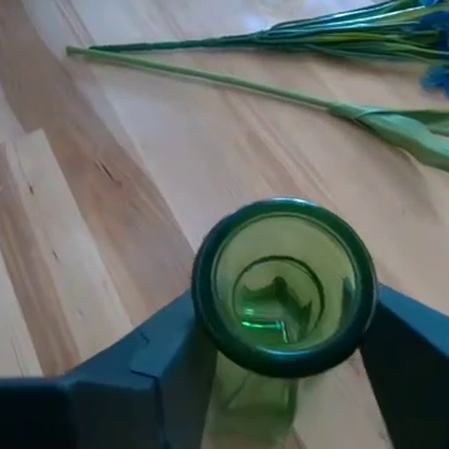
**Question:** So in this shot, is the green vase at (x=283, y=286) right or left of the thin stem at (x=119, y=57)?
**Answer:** right

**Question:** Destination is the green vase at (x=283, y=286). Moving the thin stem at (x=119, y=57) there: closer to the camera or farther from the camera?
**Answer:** closer

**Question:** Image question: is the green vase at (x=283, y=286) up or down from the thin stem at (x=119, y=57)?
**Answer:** down

